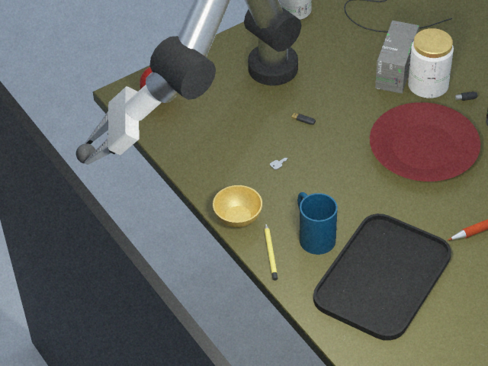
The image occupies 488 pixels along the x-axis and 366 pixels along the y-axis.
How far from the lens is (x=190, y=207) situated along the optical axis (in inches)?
97.93

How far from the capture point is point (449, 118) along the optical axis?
8.500 ft

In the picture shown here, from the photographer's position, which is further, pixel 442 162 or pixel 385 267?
pixel 442 162

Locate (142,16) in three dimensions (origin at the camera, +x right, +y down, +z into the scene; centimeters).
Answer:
(-32.4, -53.0, 398.1)

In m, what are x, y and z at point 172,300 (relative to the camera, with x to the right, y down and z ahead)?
(-0.112, 0.183, 1.963)

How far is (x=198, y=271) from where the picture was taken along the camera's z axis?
10.773 feet

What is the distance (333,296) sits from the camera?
2304mm

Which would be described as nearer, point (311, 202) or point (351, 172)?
point (311, 202)

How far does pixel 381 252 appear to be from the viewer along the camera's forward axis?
237.0 cm

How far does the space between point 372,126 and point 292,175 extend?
203 mm

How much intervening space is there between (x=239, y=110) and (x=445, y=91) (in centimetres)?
43.8

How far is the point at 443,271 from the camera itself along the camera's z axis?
2339 millimetres

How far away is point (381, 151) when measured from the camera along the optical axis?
253.2 cm

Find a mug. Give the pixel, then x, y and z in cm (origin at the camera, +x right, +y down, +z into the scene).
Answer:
(317, 223), at (13.6, 7.4, 230.7)

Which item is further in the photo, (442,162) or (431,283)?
(442,162)

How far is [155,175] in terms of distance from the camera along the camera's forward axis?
3.516 m

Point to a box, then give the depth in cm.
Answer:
[396, 57], 262.2 cm

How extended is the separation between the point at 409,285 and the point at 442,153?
347 mm

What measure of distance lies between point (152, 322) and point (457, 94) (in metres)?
0.940
